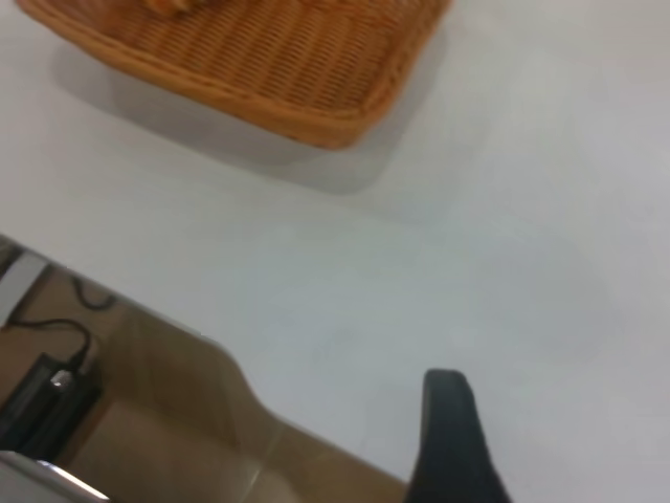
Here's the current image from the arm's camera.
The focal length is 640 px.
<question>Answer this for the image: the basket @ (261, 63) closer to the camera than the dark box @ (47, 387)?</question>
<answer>Yes</answer>
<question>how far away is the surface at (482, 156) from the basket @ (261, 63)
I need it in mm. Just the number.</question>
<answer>194</answer>
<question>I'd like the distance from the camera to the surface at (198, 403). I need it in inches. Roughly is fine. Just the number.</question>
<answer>47</answer>
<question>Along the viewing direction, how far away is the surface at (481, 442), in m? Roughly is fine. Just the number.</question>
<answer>0.10</answer>
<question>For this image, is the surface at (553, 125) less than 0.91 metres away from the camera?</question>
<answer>Yes</answer>
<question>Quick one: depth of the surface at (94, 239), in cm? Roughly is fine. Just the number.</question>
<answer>47</answer>
